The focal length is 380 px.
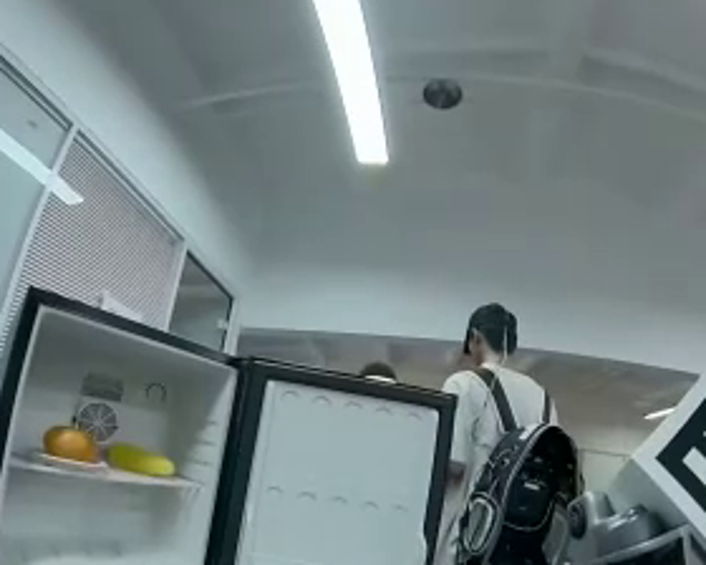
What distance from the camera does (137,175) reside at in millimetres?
2030

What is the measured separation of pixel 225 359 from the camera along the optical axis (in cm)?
66.7

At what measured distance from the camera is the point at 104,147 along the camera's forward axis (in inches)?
68.58

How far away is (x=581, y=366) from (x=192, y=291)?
3028 mm

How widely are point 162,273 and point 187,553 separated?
2007 mm

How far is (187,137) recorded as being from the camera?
255.0 cm

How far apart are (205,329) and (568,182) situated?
3234 millimetres

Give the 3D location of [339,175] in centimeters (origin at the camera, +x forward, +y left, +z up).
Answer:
(338.7, 10.0, 91.9)

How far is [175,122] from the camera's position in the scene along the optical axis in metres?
2.424

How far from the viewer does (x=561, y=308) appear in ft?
9.602

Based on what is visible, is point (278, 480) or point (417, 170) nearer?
point (278, 480)

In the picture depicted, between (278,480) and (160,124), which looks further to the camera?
(160,124)

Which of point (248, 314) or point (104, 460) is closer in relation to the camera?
point (104, 460)

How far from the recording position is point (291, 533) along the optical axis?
0.556 meters

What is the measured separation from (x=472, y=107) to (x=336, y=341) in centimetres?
200.7

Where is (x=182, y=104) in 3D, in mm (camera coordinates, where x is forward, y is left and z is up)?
(2443, 1075, 1272)

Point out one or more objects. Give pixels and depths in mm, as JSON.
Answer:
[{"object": "yellow fruit", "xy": [142, 462], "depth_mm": 570}]

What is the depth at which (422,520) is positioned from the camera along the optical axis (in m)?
0.609
